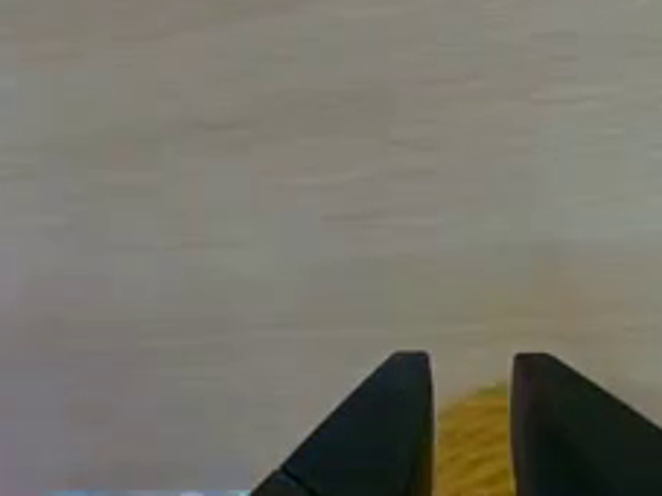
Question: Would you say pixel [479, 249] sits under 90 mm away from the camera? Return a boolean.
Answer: false

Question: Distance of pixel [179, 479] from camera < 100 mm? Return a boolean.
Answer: false

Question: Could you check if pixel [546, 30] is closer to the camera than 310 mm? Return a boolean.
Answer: true

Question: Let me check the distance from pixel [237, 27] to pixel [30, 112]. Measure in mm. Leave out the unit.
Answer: 45

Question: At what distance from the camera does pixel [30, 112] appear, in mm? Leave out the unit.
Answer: 192

